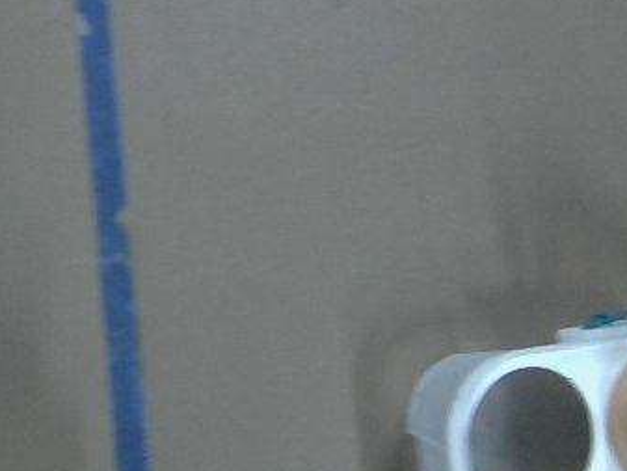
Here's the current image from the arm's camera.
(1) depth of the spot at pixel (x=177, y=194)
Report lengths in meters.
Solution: 0.265 m.
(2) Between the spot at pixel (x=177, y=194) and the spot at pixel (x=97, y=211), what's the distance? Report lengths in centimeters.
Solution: 2.6 cm.
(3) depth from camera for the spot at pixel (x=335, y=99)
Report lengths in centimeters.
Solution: 29.1 cm.
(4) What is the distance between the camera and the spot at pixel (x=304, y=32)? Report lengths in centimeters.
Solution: 29.0 cm.
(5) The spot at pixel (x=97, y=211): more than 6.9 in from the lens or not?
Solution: Yes.
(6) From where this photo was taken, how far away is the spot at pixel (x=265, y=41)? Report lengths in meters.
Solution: 0.284 m.
